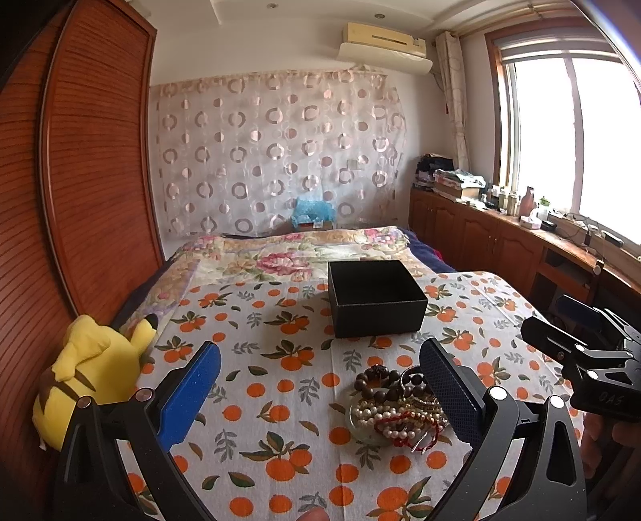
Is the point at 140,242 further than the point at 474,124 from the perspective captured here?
No

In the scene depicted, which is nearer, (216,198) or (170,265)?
(170,265)

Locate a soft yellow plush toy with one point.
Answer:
(91, 368)

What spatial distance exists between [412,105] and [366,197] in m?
1.08

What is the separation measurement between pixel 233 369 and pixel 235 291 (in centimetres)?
18.7

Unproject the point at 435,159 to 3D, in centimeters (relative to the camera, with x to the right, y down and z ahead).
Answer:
(105.4, -103.4, 190.2)

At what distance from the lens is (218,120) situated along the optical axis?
65.32 inches

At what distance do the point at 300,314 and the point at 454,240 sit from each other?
1.73 meters

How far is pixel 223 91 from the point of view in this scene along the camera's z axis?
155.2 centimetres

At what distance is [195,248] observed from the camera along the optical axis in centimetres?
129.0

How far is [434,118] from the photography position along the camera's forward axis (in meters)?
1.92

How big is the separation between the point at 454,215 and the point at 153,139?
262.8 cm

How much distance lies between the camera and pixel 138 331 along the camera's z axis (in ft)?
1.80

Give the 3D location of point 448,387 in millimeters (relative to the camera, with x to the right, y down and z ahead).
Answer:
(50, 45, 80)

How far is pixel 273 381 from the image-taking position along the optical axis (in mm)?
265

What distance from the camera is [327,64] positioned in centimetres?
159.9

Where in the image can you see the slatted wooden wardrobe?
(88, 160)

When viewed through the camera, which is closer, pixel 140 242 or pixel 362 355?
pixel 362 355

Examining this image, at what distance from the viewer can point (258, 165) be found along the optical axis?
1916mm
